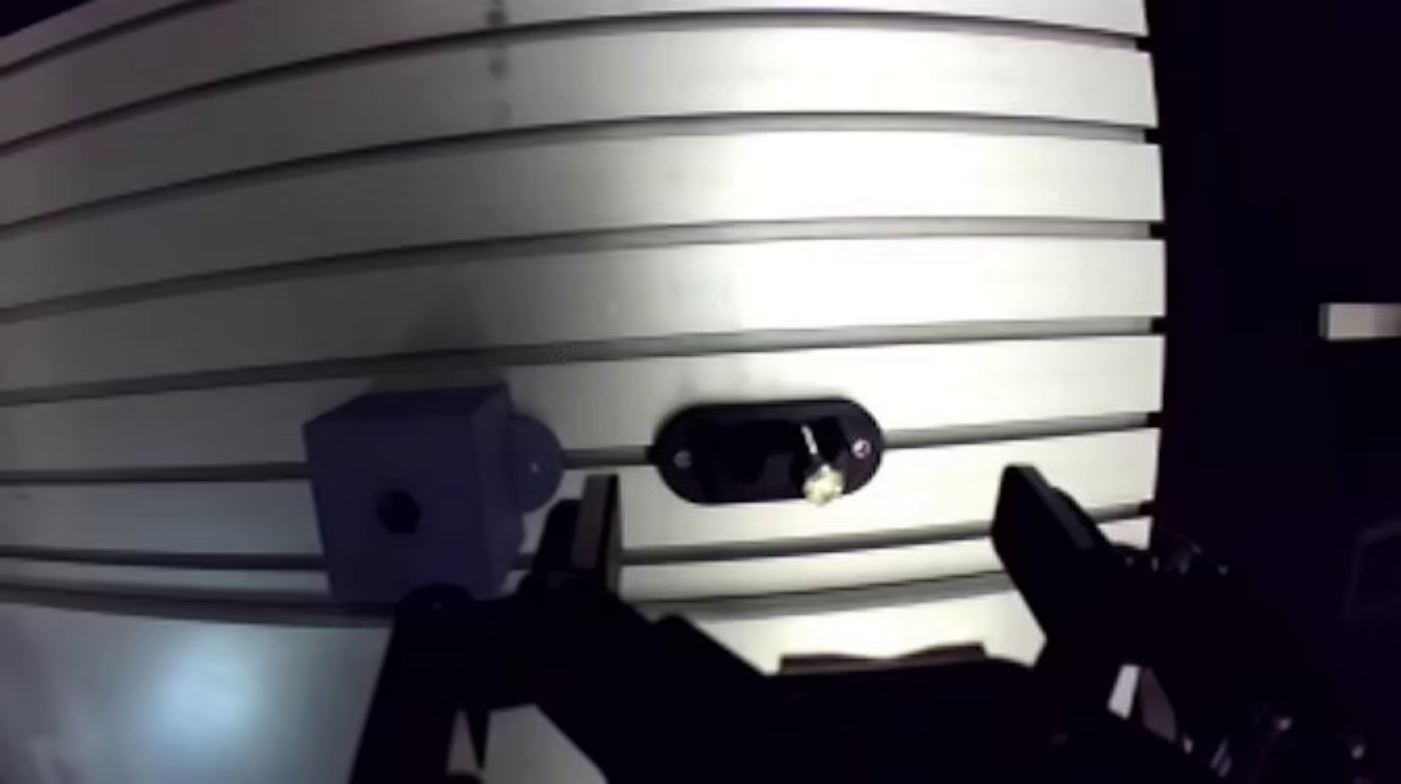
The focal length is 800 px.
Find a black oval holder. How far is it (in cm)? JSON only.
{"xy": [768, 451], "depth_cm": 35.0}
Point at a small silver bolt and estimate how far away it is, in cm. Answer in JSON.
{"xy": [820, 484], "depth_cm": 32.1}
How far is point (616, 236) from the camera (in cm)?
36.0
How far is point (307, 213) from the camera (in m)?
0.35
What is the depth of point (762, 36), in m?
0.34
